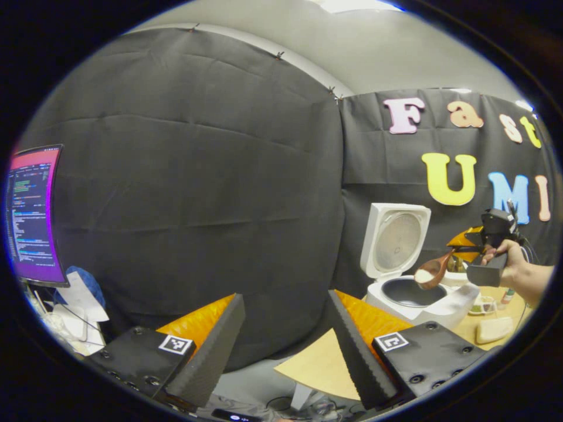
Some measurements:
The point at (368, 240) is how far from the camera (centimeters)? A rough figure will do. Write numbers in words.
Fifty centimetres
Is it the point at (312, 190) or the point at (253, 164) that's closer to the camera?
The point at (253, 164)
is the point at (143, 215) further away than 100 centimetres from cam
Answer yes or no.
No
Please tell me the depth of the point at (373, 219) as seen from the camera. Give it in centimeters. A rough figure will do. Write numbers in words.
Forty-eight centimetres
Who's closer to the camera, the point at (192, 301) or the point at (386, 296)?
The point at (386, 296)
